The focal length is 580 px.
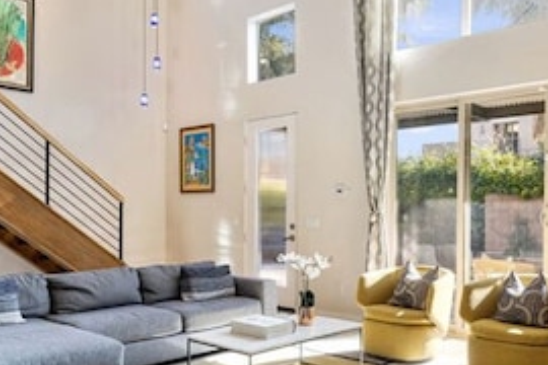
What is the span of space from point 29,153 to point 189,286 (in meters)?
3.31

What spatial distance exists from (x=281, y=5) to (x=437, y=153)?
113 inches

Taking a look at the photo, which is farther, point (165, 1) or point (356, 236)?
point (165, 1)

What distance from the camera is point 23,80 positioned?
7534 millimetres

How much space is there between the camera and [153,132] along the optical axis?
29.2ft

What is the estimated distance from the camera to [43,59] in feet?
25.5

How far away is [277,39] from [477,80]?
2.98m

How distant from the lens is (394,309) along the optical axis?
4.82 meters

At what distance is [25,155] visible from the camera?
748 cm

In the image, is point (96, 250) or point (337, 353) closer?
point (337, 353)

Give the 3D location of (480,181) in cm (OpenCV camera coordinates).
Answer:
(204, 0, 563)

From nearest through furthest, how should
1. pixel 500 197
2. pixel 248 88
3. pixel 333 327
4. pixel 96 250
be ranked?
pixel 333 327, pixel 500 197, pixel 96 250, pixel 248 88

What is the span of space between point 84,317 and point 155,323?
0.55 meters

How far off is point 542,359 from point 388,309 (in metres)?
1.33

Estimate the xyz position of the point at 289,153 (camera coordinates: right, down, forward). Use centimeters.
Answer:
(21, -35, 729)

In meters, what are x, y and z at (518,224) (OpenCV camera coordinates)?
(2.30, 0.40, 5.31)

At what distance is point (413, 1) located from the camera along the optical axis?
6217 millimetres

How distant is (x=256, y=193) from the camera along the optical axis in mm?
7740

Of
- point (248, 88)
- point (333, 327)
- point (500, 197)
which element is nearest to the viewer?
point (333, 327)

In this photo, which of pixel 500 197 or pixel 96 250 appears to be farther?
pixel 96 250

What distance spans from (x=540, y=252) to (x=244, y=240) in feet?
12.7

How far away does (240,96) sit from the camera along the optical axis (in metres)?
7.91

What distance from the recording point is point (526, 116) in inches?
211
